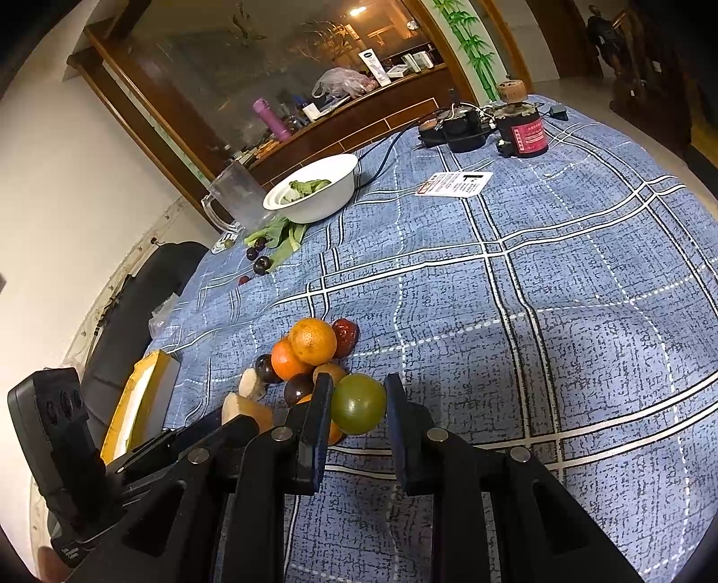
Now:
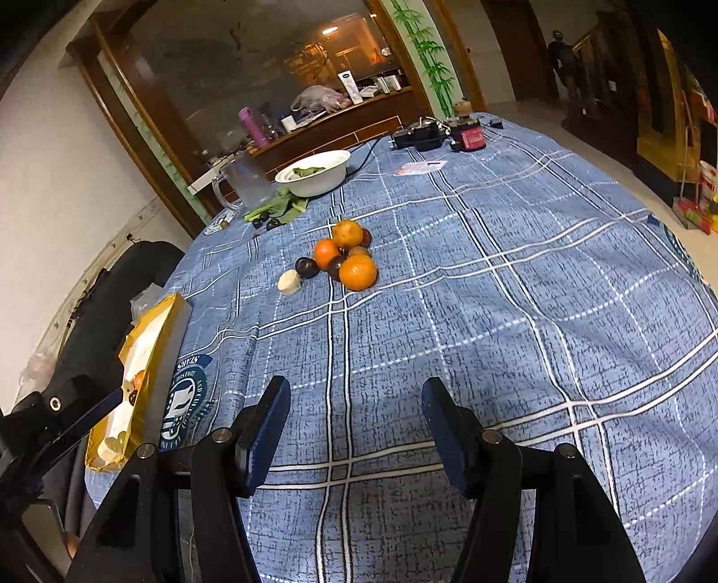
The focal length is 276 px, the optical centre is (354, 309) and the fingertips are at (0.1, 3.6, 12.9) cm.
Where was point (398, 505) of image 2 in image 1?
out of view
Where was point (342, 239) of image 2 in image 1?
[300, 356]
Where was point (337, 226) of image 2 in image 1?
[294, 333]
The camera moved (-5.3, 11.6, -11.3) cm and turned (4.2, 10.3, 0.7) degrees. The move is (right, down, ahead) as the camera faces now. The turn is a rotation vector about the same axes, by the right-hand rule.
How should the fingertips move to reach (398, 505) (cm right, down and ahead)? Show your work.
In image 1: out of view, so can't triangulate
Depth by eye ~ 12.3 cm
Right of the camera ~ 2.4 cm
Down from the camera ~ 10.8 cm
From the fingertips = (right, down, depth) - fingertips = (2.4, 10.8, 12.3) - (0.1, 3.6, 12.9) = (2.3, 7.2, -0.6) cm
Between the fingers? no
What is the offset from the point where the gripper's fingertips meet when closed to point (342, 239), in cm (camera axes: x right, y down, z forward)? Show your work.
In image 1: (300, 356)
Lens distortion: small
Corrected for the turn = (300, 356) rotated by (-4.2, -10.3, -0.7) degrees = (245, 381)
Shift in y = 381 - 239 = 142 px
Pixels from centre = 381 - 309 = 72 px
Depth = (focal length * move down - pixels from centre * move ahead) / shift = (276 * 11.6 - 72 * (-11.3)) / 142 = (3201.6 - (-813.6)) / 142 = 4015.2 / 142 = 28.3 cm
Right of the camera ~ -1.2 cm
Down from the camera ~ -7.4 cm
From the fingertips = (right, down, depth) - fingertips = (-1.2, -7.4, 28.3) - (0.1, 3.6, 12.9) = (-1.3, -11.0, 15.4) cm
Between the fingers? no
